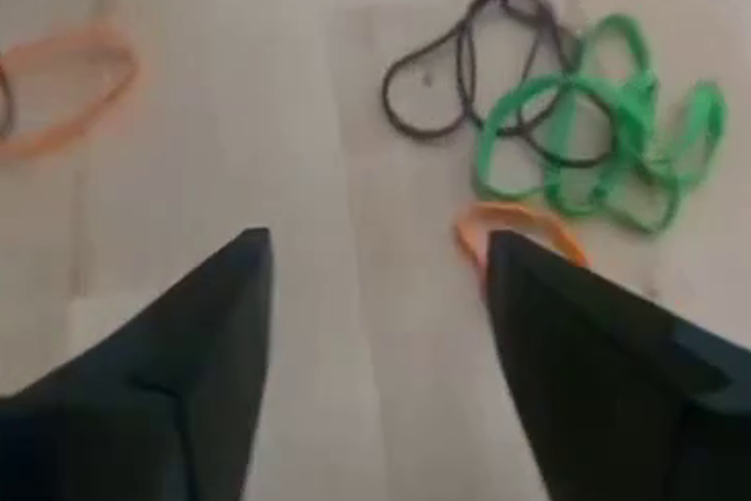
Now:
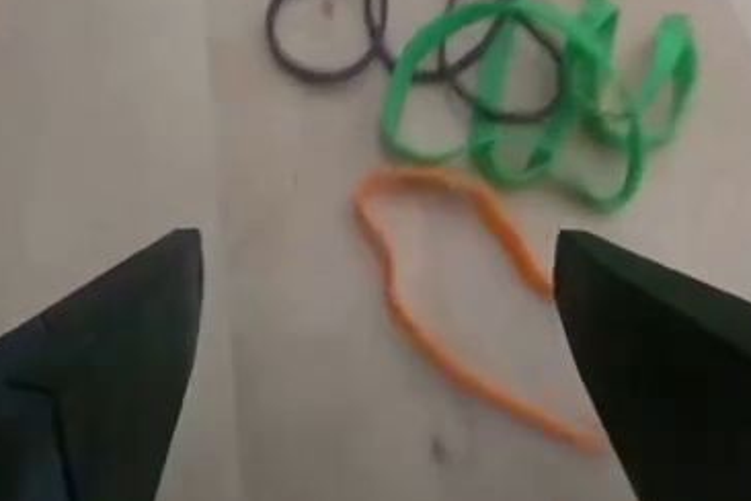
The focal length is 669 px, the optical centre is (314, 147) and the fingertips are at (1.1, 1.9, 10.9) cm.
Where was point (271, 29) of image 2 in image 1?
[386, 98]
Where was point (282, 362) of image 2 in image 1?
[403, 352]
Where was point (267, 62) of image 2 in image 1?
[383, 123]
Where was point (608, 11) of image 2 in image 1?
[649, 81]
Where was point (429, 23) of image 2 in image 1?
[508, 92]
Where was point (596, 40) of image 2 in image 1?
[639, 104]
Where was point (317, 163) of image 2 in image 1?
[425, 200]
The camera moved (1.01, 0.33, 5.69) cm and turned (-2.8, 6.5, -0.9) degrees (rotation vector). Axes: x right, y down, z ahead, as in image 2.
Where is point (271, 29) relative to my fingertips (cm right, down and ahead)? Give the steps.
In image 1: (386, 98)
Lens distortion: small
With the camera's turn undone = (386, 98) rotated by (2.8, -6.5, 0.9) degrees = (311, 66)
Parallax in x = 311 - 271 = 40 px
Pixels from centre = 311 - 314 = -3 px
Depth = (focal length * move right - pixels from centre * move ahead) / parallax = (669 * 1.01 - (-3) * 5.69) / 40 = (675.69 - (-17.07)) / 40 = 692.76 / 40 = 17.3 cm
Right of the camera = (x - centre x) * depth / focal length = (271 - 314) * 17.3 / 669 = -1.1 cm
Down from the camera = (y - centre y) * depth / focal length = (29 - 147) * 17.3 / 669 = -3.1 cm
From the fingertips = (right, down, depth) - fingertips = (-1.1, -3.1, 17.3) - (1.1, 1.9, 10.9) = (-2.2, -5.0, 6.4) cm
Is that point where the fingertips would close? no
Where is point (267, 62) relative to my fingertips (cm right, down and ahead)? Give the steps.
In image 1: (383, 123)
Lens distortion: small
With the camera's turn undone = (383, 123) rotated by (2.8, -6.5, 0.9) degrees = (308, 91)
Parallax in x = 308 - 267 = 41 px
Pixels from centre = 308 - 314 = -6 px
Depth = (focal length * move right - pixels from centre * move ahead) / parallax = (669 * 1.01 - (-6) * 5.69) / 41 = (675.69 - (-34.14)) / 41 = 709.83 / 41 = 17.3 cm
Right of the camera = (x - centre x) * depth / focal length = (267 - 314) * 17.3 / 669 = -1.2 cm
Down from the camera = (y - centre y) * depth / focal length = (62 - 147) * 17.3 / 669 = -2.2 cm
From the fingertips = (right, down, depth) - fingertips = (-1.2, -2.2, 17.3) - (1.1, 1.9, 10.9) = (-2.3, -4.1, 6.4) cm
Is that point where the fingertips would close? no
